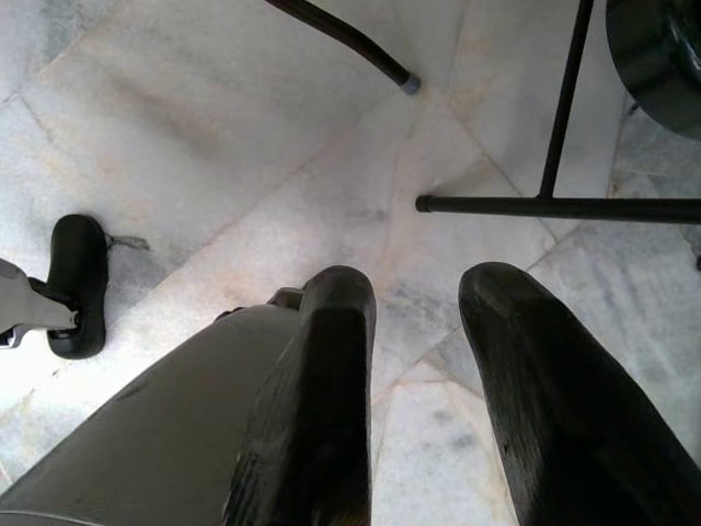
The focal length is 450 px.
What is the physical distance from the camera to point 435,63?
59.6 centimetres

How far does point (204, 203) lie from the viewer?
59.7 cm

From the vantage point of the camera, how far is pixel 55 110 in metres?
0.571

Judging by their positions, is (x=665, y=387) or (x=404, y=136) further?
(x=665, y=387)

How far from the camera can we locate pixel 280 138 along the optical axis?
0.595m

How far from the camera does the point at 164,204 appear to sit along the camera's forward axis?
1.952 ft

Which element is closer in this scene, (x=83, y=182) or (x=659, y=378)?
(x=83, y=182)

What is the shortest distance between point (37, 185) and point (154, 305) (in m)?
0.219

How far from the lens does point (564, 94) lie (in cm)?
49.2

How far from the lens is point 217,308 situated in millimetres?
625

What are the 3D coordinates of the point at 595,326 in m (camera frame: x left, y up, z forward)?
(-0.372, -0.103, 0.679)

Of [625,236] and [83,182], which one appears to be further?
[625,236]

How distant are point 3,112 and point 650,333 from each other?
971 mm

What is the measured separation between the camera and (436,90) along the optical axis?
0.600 metres

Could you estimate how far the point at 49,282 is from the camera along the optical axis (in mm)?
574

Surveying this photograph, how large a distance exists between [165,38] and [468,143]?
42.3 cm

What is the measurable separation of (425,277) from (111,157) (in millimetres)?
458

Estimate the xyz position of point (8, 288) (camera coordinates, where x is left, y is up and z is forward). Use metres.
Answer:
(0.342, -0.030, 0.438)

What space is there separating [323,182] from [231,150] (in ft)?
0.426

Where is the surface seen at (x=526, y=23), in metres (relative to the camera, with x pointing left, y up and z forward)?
(-0.236, 0.319, 0.599)

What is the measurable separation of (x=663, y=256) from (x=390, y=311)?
1.406 ft
